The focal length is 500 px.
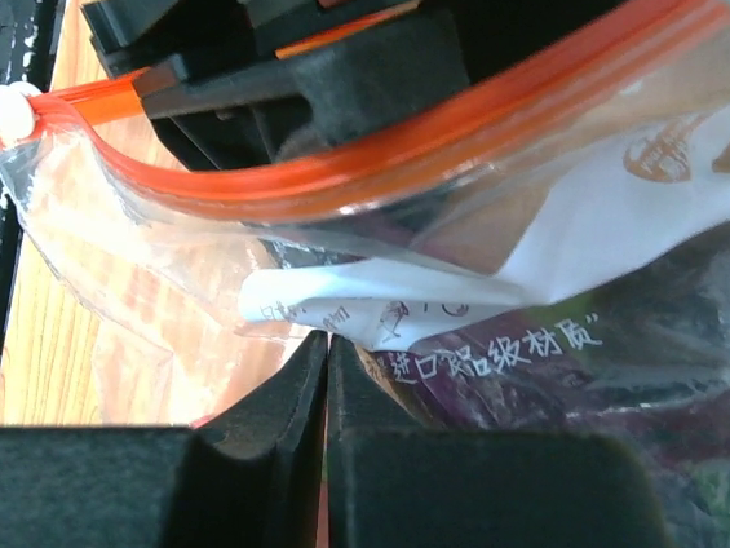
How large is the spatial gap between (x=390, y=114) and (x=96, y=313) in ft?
0.635

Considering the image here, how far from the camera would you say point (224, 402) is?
201 millimetres

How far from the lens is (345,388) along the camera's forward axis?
3.85 inches

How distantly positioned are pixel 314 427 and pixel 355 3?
0.207 feet

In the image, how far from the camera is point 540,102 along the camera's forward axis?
75 millimetres

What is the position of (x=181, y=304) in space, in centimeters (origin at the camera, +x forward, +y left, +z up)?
(20.3, 7.5, -1.2)

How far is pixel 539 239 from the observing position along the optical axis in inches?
4.00

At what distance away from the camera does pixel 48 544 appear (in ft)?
0.092

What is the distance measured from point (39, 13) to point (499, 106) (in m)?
0.230

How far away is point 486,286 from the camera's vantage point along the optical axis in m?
0.105

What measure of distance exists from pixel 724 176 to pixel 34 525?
129 mm

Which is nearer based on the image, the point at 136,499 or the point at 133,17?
the point at 136,499

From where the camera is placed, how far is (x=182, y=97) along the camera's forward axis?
0.096m

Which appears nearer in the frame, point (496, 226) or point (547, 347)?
point (496, 226)

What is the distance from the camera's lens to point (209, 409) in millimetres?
203

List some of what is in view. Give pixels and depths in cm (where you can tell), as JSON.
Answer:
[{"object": "strip", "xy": [367, 154], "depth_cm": 7.8}, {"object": "white label", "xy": [367, 303]}]

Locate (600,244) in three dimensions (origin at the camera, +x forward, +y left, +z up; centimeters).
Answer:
(10.5, -4.9, 0.6)

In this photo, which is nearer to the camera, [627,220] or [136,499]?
[136,499]
